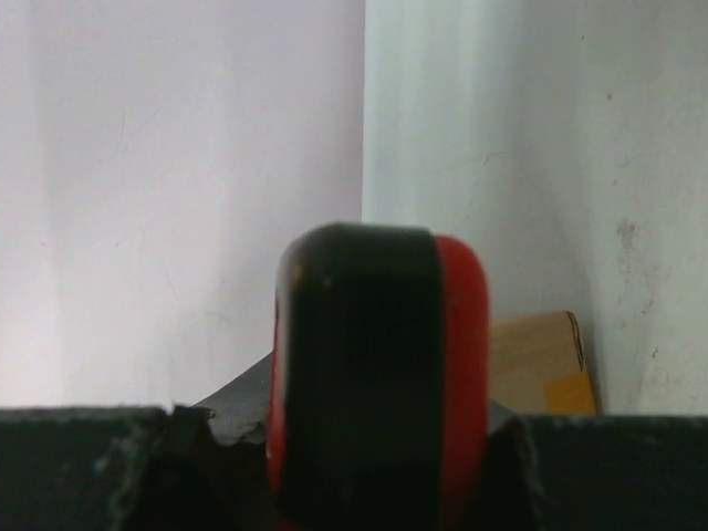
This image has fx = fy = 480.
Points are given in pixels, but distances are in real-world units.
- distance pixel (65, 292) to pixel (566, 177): 69 centimeters
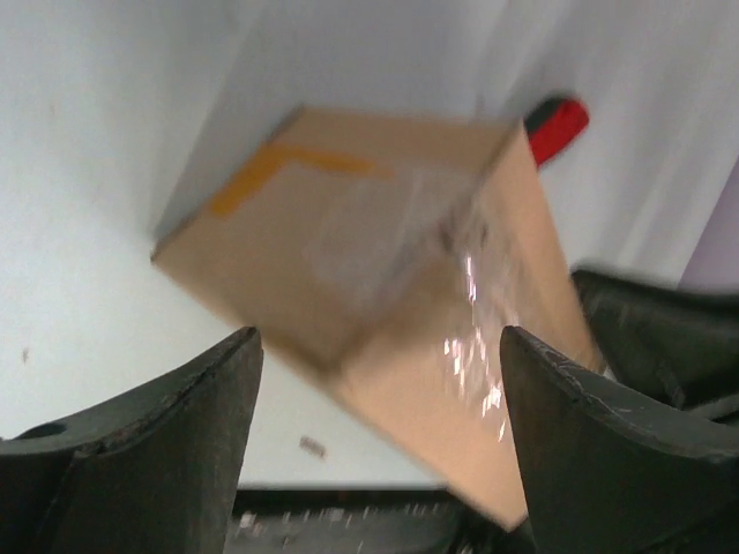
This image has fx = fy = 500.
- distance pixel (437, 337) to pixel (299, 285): 4 centimeters
